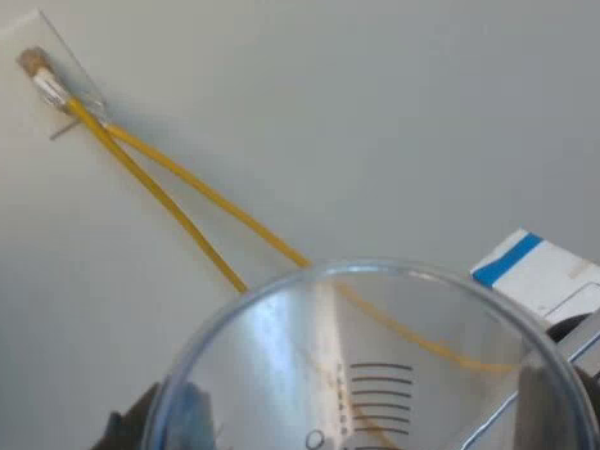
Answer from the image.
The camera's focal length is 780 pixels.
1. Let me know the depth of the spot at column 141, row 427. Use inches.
3.8 in
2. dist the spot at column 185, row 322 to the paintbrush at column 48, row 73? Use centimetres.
36.6 cm
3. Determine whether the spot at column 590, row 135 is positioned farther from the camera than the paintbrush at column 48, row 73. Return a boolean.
True
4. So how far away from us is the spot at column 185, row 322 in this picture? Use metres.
1.036 m
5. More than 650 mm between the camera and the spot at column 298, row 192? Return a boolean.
True
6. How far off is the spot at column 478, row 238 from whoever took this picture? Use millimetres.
1157 mm
